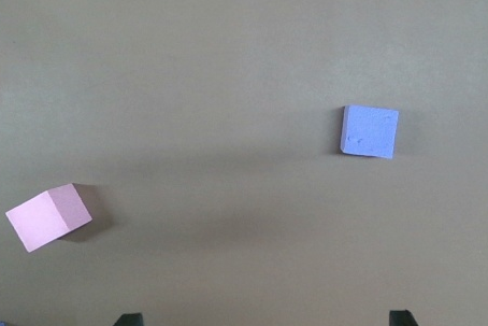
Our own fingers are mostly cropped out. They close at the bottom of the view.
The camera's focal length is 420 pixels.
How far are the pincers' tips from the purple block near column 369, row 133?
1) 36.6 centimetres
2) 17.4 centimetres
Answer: 1)
